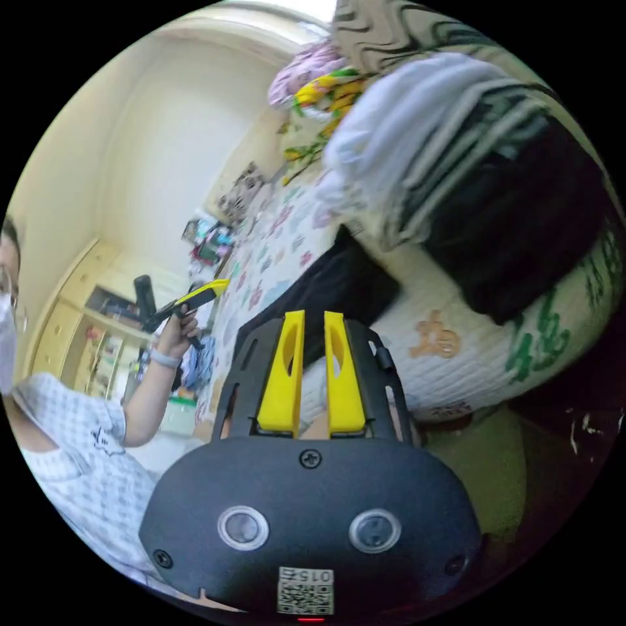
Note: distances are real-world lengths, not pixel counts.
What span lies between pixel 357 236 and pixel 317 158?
937 millimetres

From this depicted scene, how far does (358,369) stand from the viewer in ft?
0.26

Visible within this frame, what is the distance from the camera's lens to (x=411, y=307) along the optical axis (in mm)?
203

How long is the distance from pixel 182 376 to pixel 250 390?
1.00m

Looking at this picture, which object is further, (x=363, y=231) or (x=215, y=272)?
(x=215, y=272)

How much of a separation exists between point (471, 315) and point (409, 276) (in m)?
0.09

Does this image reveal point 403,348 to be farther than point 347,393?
Yes

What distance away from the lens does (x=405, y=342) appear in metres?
0.20

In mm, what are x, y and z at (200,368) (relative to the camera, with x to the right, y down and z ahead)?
(-582, 256, 808)

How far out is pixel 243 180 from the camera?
1493 millimetres

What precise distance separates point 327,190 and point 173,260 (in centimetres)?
312.3

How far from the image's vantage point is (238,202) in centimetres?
158.5

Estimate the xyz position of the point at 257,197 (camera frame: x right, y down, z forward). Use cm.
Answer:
(-53.4, -113.0, 145.7)

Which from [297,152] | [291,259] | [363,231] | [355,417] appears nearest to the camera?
[355,417]

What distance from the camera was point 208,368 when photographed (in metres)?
0.83

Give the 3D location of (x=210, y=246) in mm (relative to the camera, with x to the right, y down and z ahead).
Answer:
(-1258, -856, 1905)

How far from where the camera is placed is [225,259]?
6.434ft

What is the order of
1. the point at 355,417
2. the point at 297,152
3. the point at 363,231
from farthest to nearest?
1. the point at 297,152
2. the point at 363,231
3. the point at 355,417

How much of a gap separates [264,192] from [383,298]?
5.529 ft

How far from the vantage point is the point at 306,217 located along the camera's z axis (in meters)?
0.53

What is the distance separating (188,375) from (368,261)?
0.94 metres

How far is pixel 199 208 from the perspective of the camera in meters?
1.81
